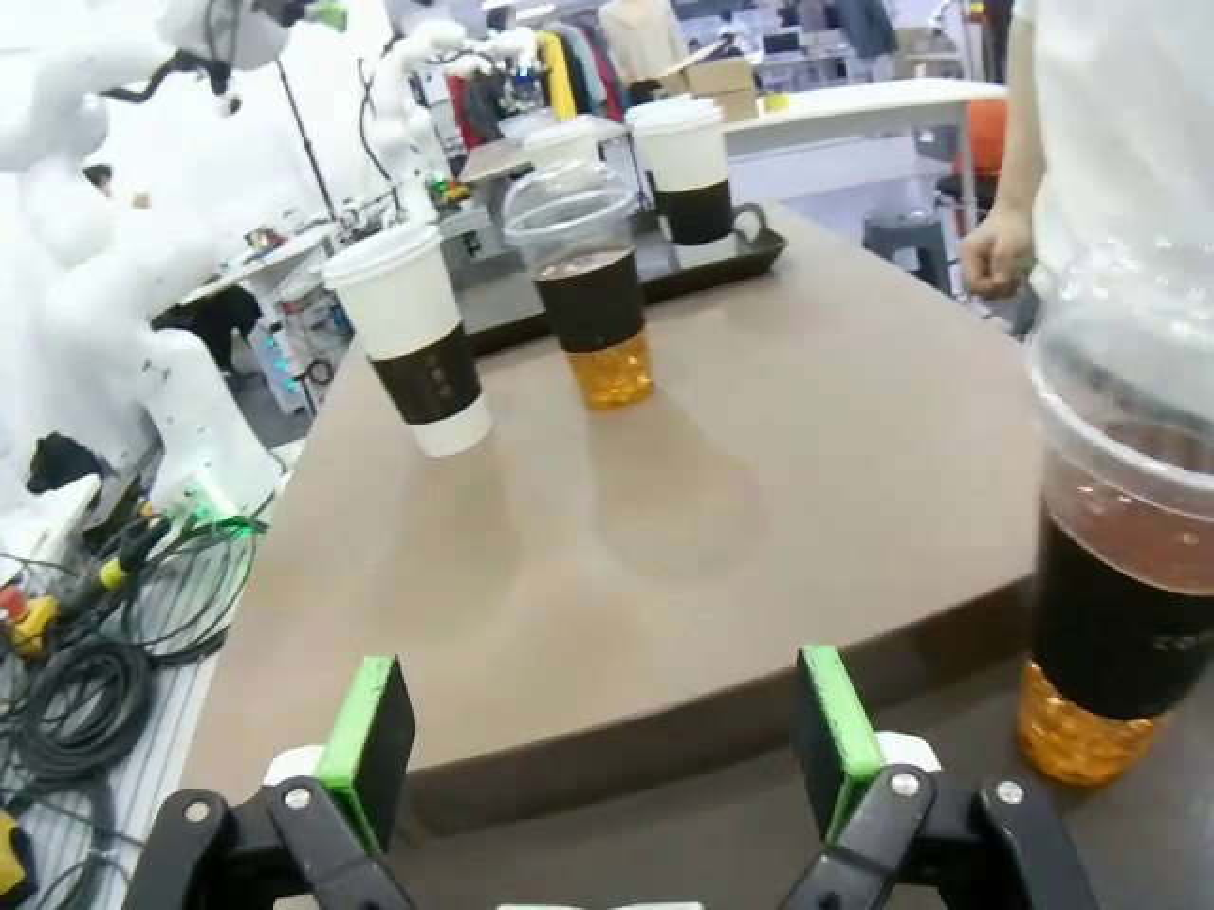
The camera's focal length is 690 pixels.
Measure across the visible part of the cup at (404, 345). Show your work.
Physical size ≈ 7.1 cm
Endpoints: (369, 355), (464, 329)
Apparent size = √((464 - 369)² + (355 - 329)²) = 98 px
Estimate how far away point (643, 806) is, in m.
0.241
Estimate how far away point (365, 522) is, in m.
0.465
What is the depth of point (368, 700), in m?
0.112
